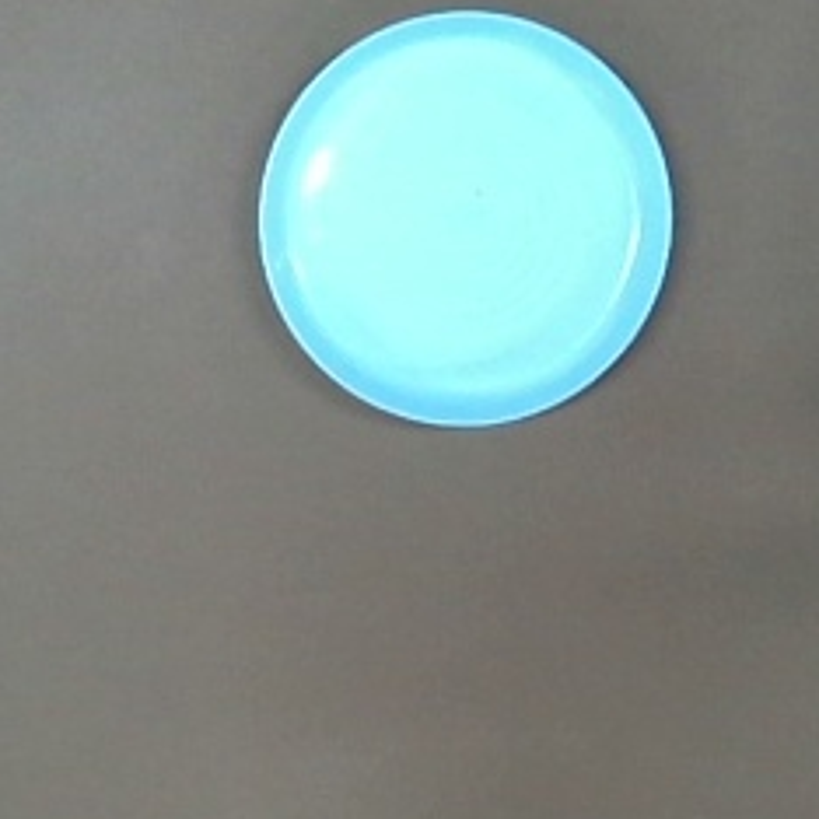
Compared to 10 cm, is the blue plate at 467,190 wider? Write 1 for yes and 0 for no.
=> 1
